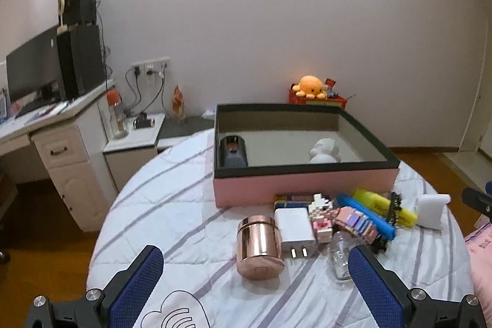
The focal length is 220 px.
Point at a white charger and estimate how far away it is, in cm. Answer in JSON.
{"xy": [298, 241], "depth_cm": 22.9}
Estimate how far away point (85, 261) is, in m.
0.90
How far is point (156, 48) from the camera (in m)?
1.02
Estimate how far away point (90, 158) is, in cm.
81.8
